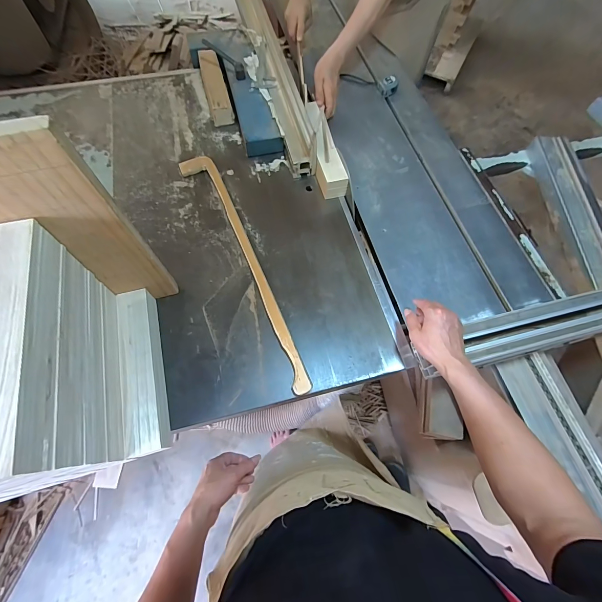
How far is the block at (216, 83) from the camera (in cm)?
93.6
